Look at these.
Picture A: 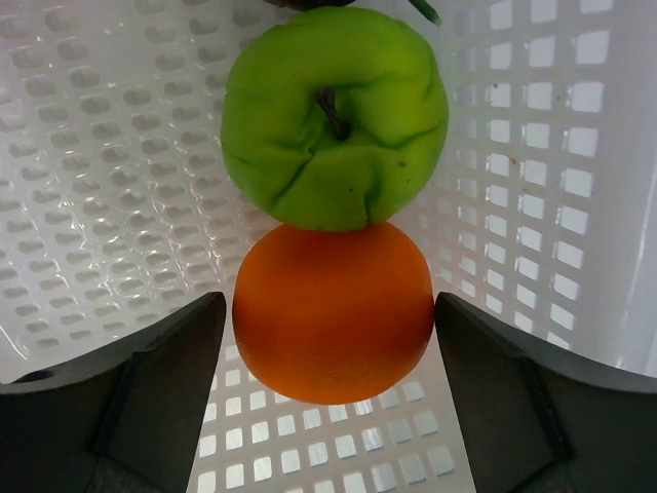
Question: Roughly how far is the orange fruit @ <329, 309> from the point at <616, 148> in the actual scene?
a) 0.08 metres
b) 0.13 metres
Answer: a

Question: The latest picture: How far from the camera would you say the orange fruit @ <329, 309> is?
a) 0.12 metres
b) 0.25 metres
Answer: a

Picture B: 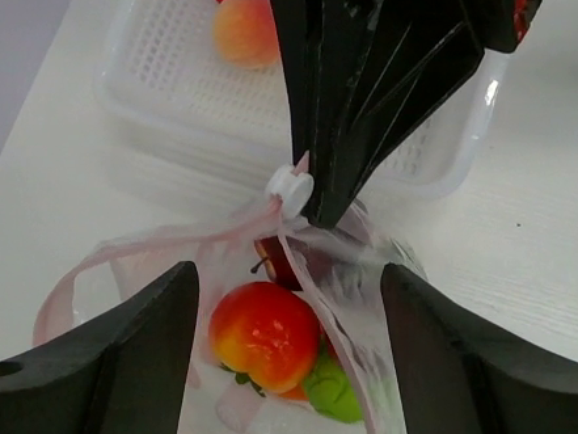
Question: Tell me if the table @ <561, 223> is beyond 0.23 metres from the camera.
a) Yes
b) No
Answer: a

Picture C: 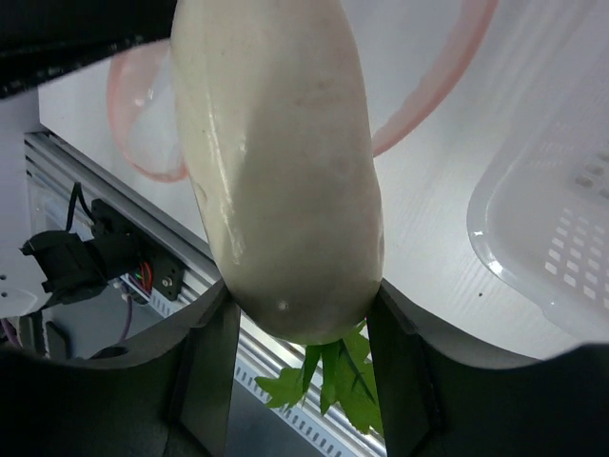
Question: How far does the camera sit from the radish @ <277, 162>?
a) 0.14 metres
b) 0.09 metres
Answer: b

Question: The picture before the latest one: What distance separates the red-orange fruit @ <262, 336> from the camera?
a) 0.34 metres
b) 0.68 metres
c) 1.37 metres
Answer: a

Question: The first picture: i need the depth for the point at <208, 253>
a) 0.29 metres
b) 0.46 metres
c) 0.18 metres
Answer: c

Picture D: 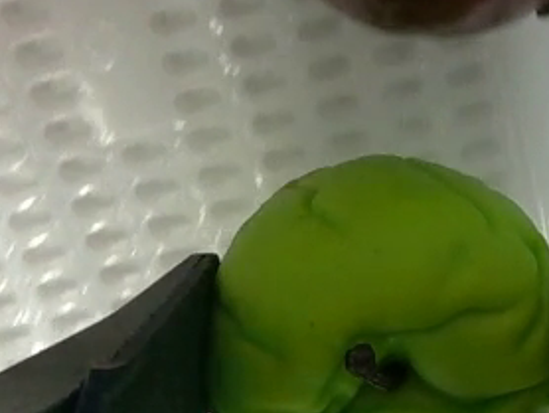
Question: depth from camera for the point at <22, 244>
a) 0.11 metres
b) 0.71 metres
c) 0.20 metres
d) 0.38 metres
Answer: c

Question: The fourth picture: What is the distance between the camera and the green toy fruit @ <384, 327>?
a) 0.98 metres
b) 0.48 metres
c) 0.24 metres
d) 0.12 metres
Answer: d

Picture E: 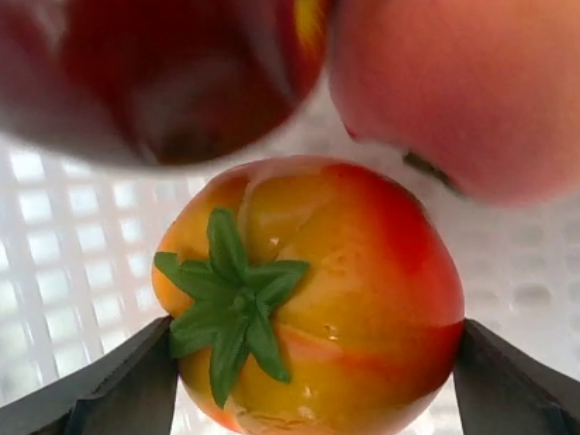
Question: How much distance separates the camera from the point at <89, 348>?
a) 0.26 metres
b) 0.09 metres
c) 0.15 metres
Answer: c

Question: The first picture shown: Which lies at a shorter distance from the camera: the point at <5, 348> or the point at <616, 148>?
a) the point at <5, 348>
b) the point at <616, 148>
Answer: b

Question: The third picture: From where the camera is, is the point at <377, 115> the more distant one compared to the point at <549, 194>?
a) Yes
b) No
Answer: a

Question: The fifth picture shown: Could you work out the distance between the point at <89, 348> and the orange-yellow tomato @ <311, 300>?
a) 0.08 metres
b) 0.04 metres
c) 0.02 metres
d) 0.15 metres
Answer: a

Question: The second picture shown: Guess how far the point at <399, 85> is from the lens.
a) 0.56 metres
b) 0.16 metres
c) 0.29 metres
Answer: b

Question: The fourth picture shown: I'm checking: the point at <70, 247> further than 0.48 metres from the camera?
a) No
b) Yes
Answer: a

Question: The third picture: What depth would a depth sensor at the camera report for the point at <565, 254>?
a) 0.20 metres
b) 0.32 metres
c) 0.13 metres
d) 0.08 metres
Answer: a

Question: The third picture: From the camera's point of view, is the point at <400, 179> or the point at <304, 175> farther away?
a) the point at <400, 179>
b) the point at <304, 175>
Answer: a

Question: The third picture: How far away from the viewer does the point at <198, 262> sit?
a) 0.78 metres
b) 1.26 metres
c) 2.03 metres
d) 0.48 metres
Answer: d

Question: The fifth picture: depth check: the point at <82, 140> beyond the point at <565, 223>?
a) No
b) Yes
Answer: a

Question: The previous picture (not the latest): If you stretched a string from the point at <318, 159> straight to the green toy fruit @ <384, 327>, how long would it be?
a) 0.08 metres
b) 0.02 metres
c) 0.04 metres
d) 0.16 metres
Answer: a

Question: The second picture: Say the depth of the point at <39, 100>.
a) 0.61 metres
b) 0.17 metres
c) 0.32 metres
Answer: a

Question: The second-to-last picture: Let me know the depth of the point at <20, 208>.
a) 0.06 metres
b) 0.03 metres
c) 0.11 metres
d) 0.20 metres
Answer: d

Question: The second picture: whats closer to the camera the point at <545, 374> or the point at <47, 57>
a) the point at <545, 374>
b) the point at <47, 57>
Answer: a

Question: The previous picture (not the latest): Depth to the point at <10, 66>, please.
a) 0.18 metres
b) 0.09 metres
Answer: a

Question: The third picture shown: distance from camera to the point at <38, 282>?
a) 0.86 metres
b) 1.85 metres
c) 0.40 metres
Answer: c

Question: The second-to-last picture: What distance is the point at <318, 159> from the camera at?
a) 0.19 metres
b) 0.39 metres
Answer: a

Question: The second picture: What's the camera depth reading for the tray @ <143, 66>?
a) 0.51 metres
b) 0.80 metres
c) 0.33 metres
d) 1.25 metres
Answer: a

